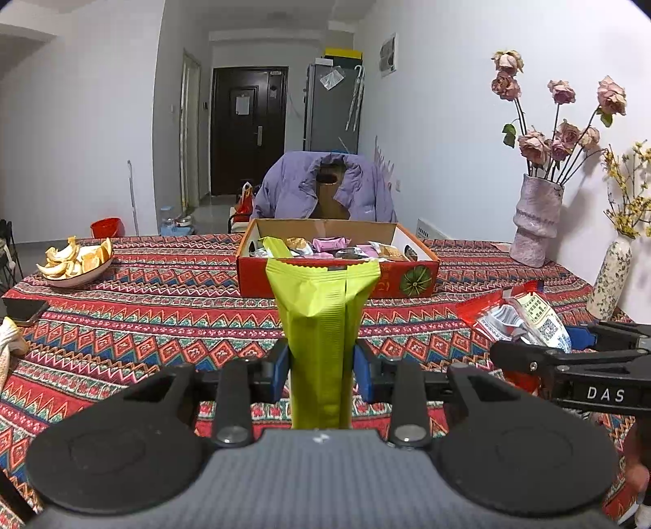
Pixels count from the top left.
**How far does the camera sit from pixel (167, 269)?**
53.7 cm

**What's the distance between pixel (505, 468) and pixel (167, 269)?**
60.0 cm

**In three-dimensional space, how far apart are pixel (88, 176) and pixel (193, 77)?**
198.4 cm

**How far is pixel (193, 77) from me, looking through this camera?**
315.8 cm

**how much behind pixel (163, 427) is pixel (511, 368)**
8.9 cm

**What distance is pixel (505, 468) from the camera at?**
4.1 cm

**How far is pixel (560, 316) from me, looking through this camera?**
45.1 cm

